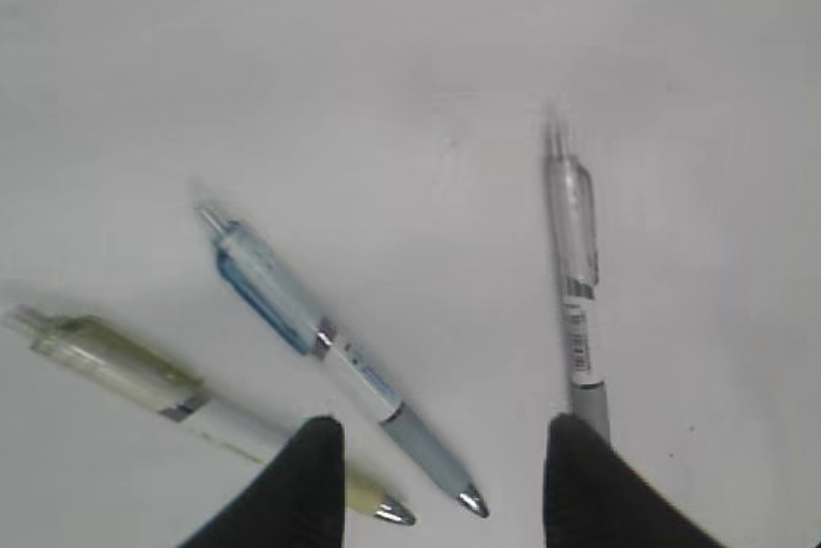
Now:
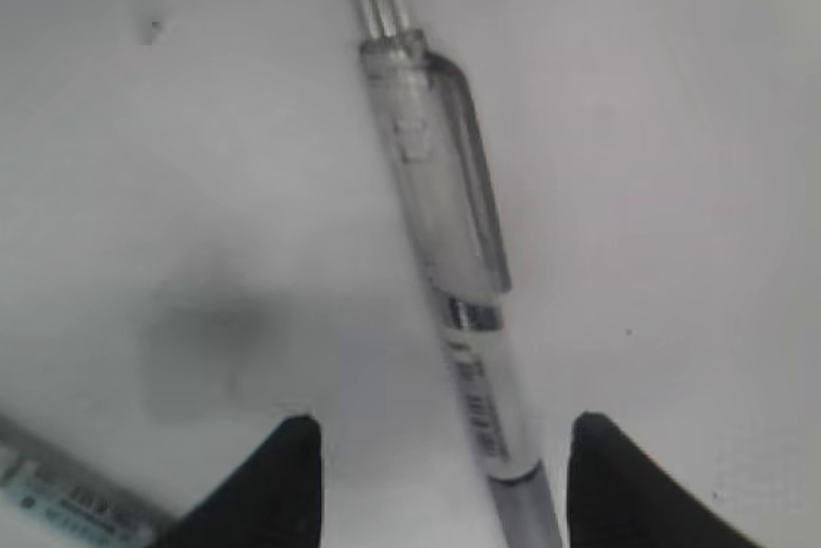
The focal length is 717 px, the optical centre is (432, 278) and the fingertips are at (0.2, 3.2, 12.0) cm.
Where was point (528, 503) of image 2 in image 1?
[595, 400]
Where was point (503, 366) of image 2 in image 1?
[593, 320]
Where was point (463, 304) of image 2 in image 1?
[580, 283]
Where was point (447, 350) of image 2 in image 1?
[564, 309]
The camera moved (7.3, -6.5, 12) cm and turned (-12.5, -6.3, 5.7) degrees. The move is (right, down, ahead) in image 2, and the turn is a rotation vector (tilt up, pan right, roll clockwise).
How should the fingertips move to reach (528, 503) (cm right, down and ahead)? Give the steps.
Match in image 1: (595, 400)
Lens distortion: small
With the camera's turn undone = (595, 400) rotated by (12.5, 6.3, -5.7) degrees = (682, 223)
Parallax in y = 223 − 503 = -280 px
Pixels from centre = 223 − 278 = -55 px
Depth = (focal length × move down − pixels from centre × move ahead) ÷ parallax = (717 × (-6.5) − (-55) × 12) ÷ (-280) = (-4660.5 − (-660)) ÷ (-280) = -4000.5 ÷ (-280) = 14.3 cm
Right of the camera = (x − centre x) × depth ÷ focal length = (528 − 432) × 14.3 ÷ 717 = 1.9 cm
Down from the camera = (y − centre y) × depth ÷ focal length = (503 − 278) × 14.3 ÷ 717 = 4.5 cm
From the fingertips = (right, down, depth) − fingertips = (1.9, 4.5, 14.3) − (0.2, 3.2, 12.0) = (1.7, 1.3, 2.3) cm
Between the fingers? no
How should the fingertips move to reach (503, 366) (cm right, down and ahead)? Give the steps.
Match in image 1: (593, 320)
Lens distortion: small
With the camera's turn undone = (593, 320) rotated by (12.5, 6.3, -5.7) degrees = (677, 140)
Parallax in y = 140 − 366 = -226 px
Pixels from centre = 140 − 278 = -138 px
Depth = (focal length × move down − pixels from centre × move ahead) ÷ parallax = (717 × (-6.5) − (-138) × 12) ÷ (-226) = (-4660.5 − (-1656)) ÷ (-226) = -3004.5 ÷ (-226) = 13.3 cm
Right of the camera = (x − centre x) × depth ÷ focal length = (503 − 432) × 13.3 ÷ 717 = 1.3 cm
Down from the camera = (y − centre y) × depth ÷ focal length = (366 − 278) × 13.3 ÷ 717 = 1.6 cm
From the fingertips = (right, down, depth) − fingertips = (1.3, 1.6, 13.3) − (0.2, 3.2, 12.0) = (1.1, -1.6, 1.3) cm
Between the fingers? no
